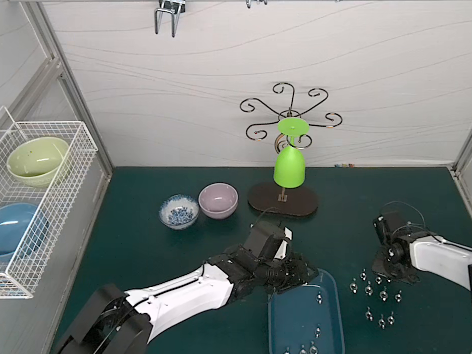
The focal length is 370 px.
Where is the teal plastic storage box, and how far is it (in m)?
(307, 321), 0.896 m
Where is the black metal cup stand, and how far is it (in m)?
(288, 195), 1.137 m
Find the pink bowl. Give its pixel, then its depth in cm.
(219, 201), 110.3 cm
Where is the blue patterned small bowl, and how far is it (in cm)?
(177, 212), 110.4 cm
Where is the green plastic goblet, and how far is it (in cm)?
(290, 161), 92.7 cm
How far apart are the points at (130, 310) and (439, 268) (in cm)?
50.0
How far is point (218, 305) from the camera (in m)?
0.614
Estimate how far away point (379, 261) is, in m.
0.900
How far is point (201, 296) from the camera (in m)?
0.561
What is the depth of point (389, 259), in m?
0.778
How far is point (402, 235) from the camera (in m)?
0.798
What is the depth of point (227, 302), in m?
0.629
